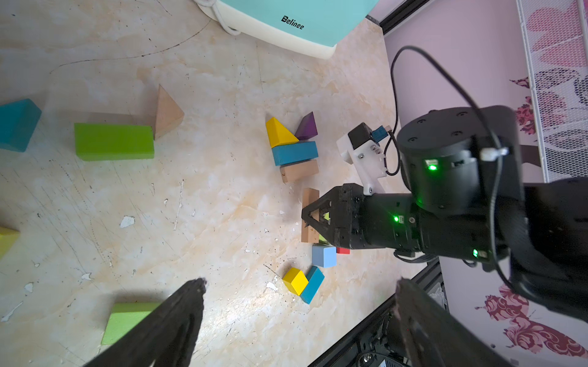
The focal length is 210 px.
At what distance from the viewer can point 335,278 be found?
391 millimetres

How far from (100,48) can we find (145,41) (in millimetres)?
48

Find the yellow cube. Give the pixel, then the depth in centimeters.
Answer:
[294, 279], 31.0 centimeters

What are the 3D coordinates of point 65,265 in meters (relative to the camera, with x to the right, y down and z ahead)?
(-0.218, 0.080, 0.193)

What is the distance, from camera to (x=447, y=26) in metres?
0.58

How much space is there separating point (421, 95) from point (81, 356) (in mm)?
844

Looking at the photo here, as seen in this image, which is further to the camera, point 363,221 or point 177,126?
point 177,126

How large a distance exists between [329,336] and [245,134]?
0.36 meters

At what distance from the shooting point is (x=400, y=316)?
0.09m

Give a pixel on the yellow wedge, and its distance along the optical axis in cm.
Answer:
(279, 132), 32.8 cm

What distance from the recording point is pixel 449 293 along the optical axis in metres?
0.64

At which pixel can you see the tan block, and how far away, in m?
(299, 171), 0.359 m

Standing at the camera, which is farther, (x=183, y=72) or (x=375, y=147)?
(x=183, y=72)

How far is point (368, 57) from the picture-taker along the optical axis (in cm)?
58.7

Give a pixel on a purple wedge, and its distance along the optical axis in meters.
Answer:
(306, 124), 0.367 meters

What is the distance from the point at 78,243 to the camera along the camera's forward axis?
0.20 meters

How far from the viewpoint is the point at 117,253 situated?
216 millimetres

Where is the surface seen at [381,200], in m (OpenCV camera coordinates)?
(0.095, 0.025, 0.229)

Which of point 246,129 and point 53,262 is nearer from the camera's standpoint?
point 53,262

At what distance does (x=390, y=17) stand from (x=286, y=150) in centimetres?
63.8

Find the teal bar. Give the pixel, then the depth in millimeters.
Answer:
[294,152], 357 millimeters

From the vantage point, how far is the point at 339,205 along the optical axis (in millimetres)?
237
